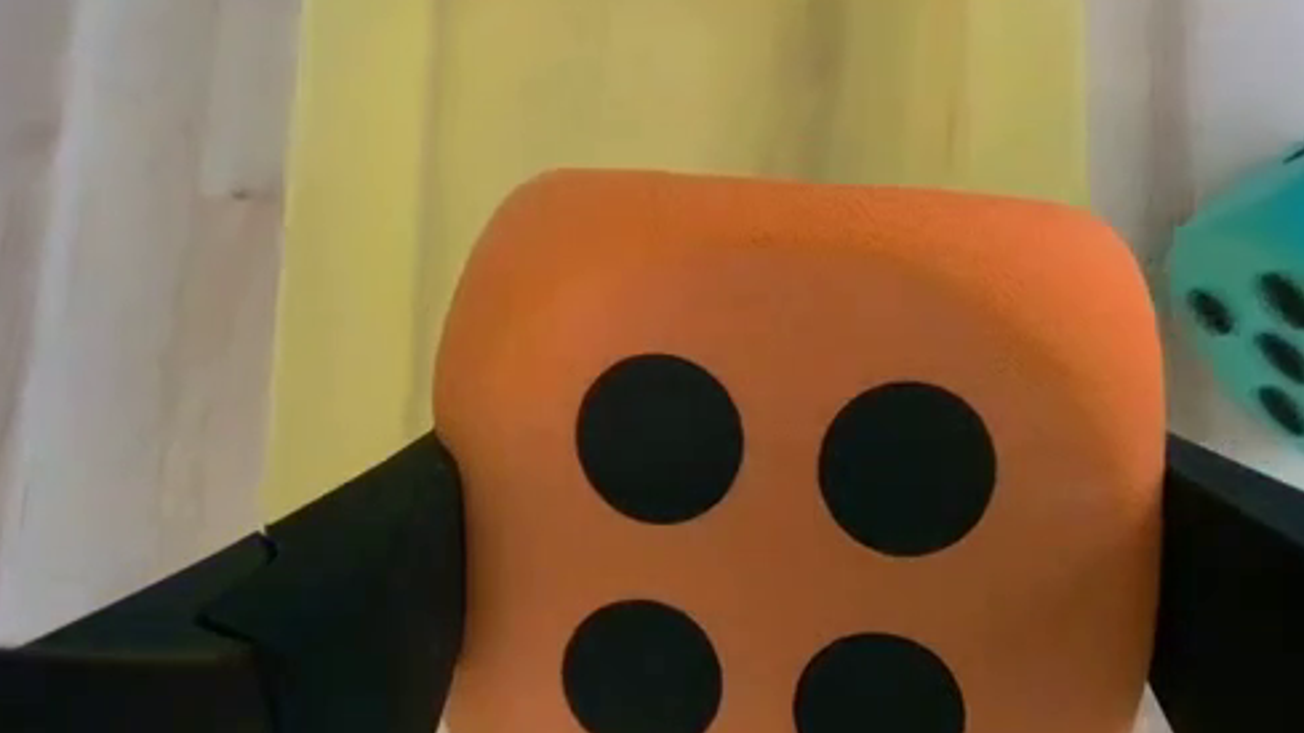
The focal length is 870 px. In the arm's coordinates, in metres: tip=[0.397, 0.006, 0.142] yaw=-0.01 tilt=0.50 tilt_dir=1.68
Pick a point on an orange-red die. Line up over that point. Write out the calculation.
Orange-red die: pixel (793, 563)
Where the gripper would land: (800, 470)
Offset right in the picture ≈ -0.002 m
Offset up in the picture ≈ -0.008 m
Picture right, in the arm's axes = (cos(yaw), sin(yaw)) = (cos(-0.01), sin(-0.01)) = (1.000, -0.010)
Picture up, in the arm's axes = (-sin(yaw), cos(yaw)) = (0.010, 1.000)
Move = offset right × picture right + offset up × picture up = -0.002 × (1.000, -0.010) + (-0.008) × (0.010, 1.000) = (-0.002, -0.008) m
Target = tip + move = (0.397, 0.006) + (-0.002, -0.008) = (0.395, -0.002) m
Distance to move = √((-0.002)² + (-0.008)²) = 0.008 m
Lined up before moving (within 0.02 m)? 0.008 < 0.02, so yes
